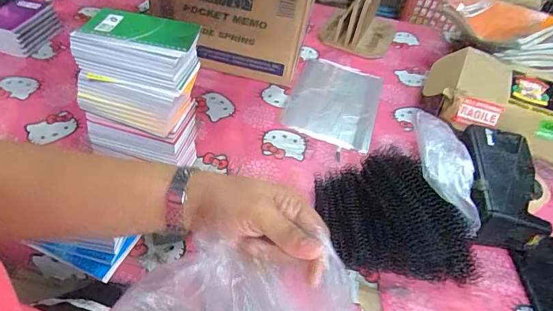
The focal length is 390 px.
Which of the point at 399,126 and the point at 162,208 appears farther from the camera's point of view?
the point at 399,126

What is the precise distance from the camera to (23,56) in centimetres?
75.4

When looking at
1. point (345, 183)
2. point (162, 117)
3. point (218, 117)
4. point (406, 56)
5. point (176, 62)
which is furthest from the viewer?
point (406, 56)

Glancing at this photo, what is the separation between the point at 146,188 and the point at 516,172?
1.820ft

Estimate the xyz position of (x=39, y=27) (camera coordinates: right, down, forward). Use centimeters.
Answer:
(-48.9, -26.3, 76.4)

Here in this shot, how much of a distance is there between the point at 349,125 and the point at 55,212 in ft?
1.85

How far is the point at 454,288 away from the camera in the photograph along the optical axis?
1.763ft

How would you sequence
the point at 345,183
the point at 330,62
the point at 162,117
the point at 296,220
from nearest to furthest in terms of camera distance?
the point at 296,220 < the point at 162,117 < the point at 345,183 < the point at 330,62

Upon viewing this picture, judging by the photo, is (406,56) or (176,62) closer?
(176,62)

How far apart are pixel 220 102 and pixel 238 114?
45 mm

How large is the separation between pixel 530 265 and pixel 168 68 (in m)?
0.57

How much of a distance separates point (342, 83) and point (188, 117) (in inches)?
16.66

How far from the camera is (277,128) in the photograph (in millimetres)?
718

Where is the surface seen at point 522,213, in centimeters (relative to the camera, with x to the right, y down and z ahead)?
(33.5, 8.1, 55.9)

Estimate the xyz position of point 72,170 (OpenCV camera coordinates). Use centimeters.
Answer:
(-17.2, 1.2, 31.1)

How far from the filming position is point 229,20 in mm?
740

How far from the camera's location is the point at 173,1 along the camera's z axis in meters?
0.74

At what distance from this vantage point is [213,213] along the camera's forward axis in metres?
0.30

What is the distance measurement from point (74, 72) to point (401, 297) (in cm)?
70.6

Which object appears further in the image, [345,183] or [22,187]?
[345,183]

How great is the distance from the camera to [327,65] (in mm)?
899

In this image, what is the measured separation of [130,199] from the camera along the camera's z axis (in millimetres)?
313

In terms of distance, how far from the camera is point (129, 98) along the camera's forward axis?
0.49 meters
